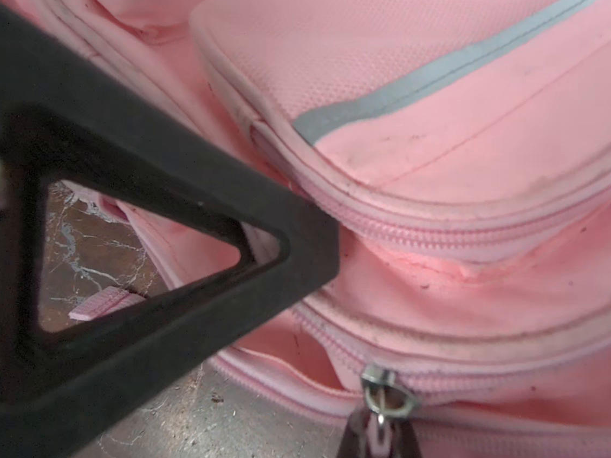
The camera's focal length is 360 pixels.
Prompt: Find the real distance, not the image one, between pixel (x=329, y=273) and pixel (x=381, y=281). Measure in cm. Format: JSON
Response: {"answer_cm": 1.3}

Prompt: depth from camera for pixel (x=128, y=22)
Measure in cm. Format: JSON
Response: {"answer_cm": 16.3}

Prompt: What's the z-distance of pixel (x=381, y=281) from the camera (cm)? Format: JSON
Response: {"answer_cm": 8.8}

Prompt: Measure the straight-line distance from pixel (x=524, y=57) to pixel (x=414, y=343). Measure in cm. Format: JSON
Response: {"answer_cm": 8.3}

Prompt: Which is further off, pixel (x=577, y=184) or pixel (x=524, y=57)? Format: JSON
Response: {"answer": "pixel (x=524, y=57)"}

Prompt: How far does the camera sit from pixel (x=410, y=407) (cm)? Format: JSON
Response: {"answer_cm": 8.0}

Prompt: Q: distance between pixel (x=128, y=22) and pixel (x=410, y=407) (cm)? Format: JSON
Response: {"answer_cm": 17.0}

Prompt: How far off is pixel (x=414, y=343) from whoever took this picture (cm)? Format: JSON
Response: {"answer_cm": 8.1}

